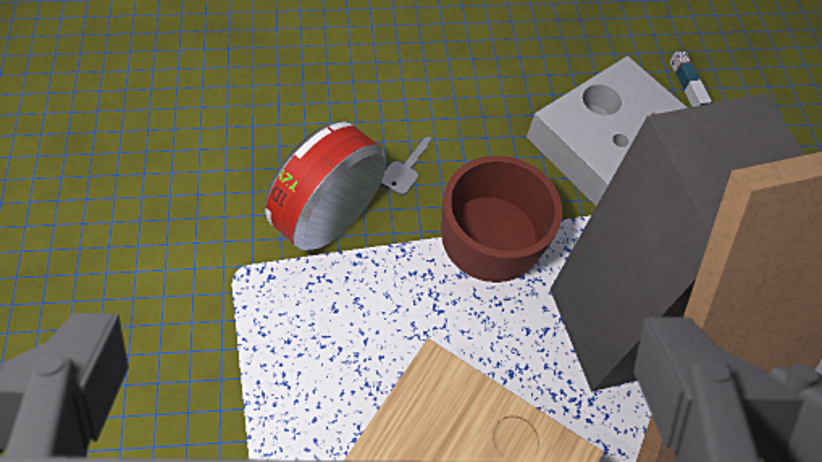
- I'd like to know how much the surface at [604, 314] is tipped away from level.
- about 90°
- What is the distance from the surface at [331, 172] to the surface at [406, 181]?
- about 0.11 m
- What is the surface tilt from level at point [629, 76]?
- about 0°
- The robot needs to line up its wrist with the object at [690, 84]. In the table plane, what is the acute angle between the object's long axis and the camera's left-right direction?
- about 78°
